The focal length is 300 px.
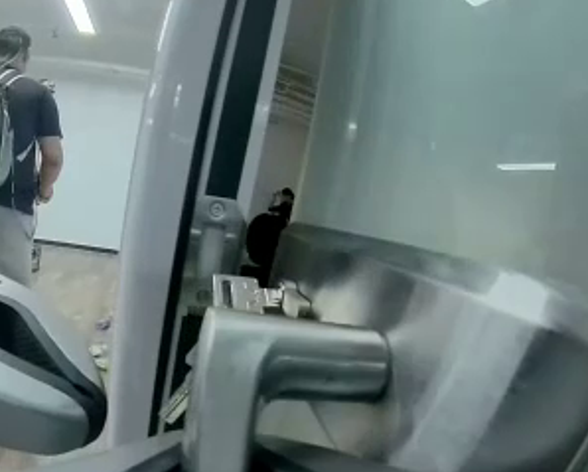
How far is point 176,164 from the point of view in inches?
7.25

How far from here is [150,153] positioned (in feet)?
0.59

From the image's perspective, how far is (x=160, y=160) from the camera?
0.595 ft

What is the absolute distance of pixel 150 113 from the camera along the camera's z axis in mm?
179

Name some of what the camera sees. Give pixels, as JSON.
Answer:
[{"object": "handle", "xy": [235, 441]}, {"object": "metal plate", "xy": [512, 382]}, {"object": "door", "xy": [571, 85]}]

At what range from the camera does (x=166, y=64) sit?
177mm
